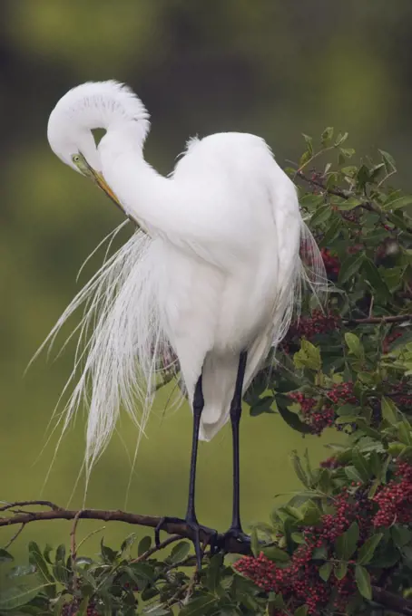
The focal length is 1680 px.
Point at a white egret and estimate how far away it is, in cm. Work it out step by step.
Pixel: (182, 269)
Endpoints: (128, 88), (197, 552)
Span in pixels = √((197 - 128)² + (552 - 88)²) = 469 px
True span ≈ 63.0 cm
Depth = focal length · true span / span in pixels = 1680 · 63.0 / 469 = 225.7 cm
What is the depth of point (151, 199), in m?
2.21
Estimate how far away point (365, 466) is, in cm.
182.4
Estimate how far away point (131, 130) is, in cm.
220.2
